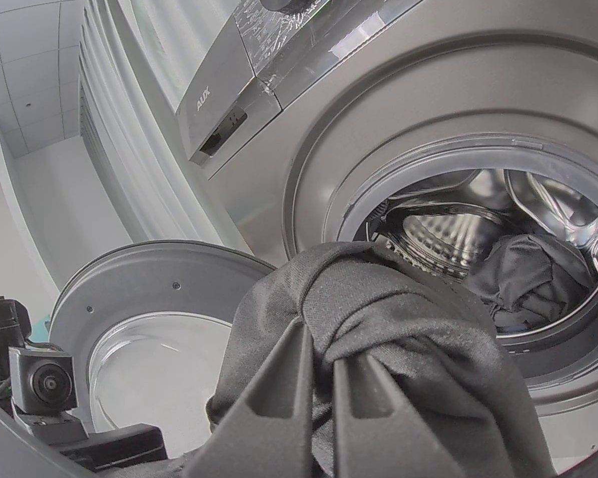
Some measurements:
Find any garment and give the pixel. Answer: (406, 318)
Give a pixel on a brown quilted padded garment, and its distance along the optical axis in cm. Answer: No brown quilted padded garment in view, so I can't say.
